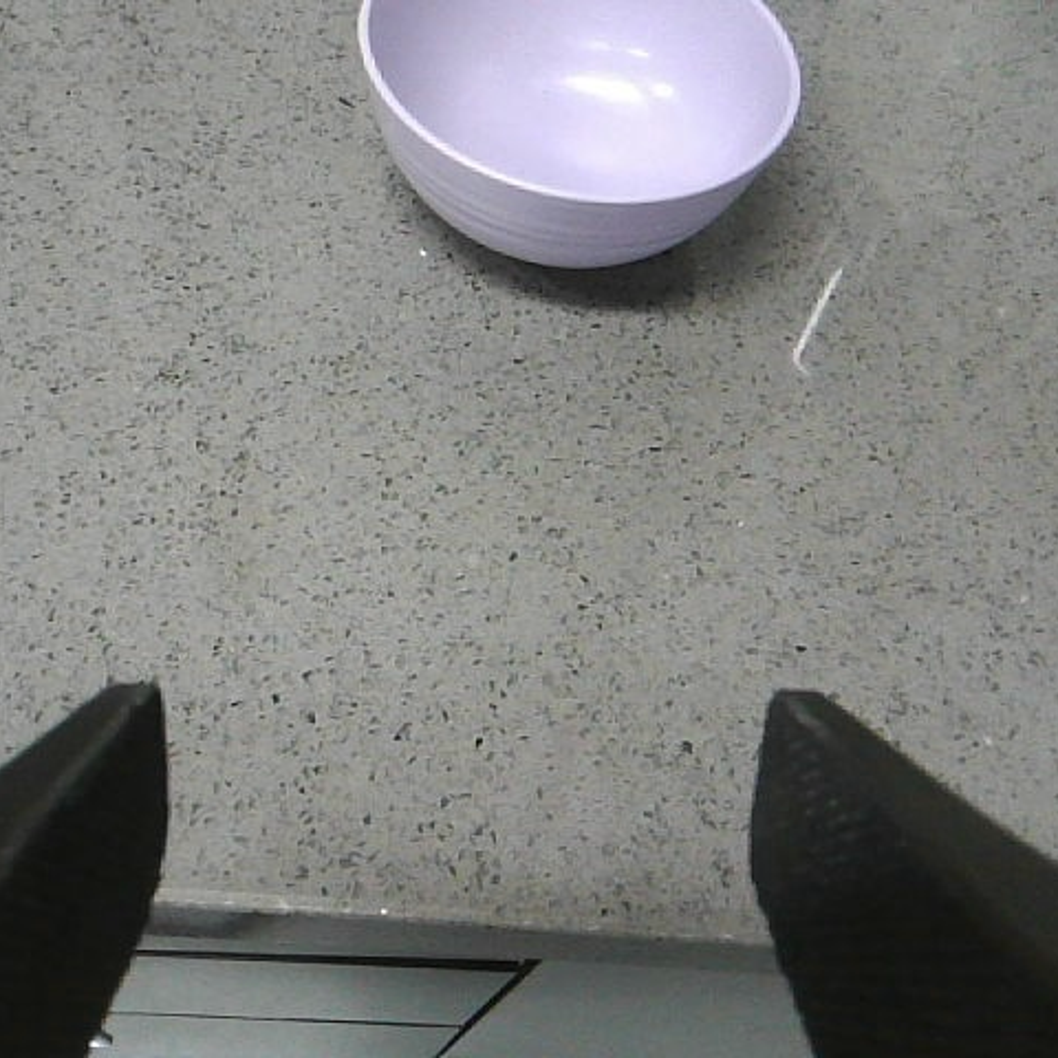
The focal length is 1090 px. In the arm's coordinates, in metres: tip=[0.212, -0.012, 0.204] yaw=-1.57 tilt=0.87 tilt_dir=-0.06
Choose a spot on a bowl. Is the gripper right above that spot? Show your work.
Bowl: pixel (576, 133)
Where the gripper would land: (399, 938)
Offset right in the image ≈ 0.050 m
Offset up in the image ≈ 0.263 m
Image right, in the arm's axes = (cos(yaw), sin(yaw)) = (cos(-1.57), sin(-1.57)) = (0.001, -1.000)
Image up, in the arm's axes = (-sin(yaw), cos(yaw)) = (1.000, 0.001)
Move = offset right · image right + offset up · image up = 0.050 · (0.001, -1.000) + 0.263 · (1.000, 0.001) = (0.263, -0.050) m
Target = tip + move = (0.212, -0.012) + (0.263, -0.050) = (0.475, -0.062) m
Length of the move = √(0.263² + (-0.050)²) = 0.268 m
Lined up (within 0.02 m)? 0.268 ≥ 0.02, so no
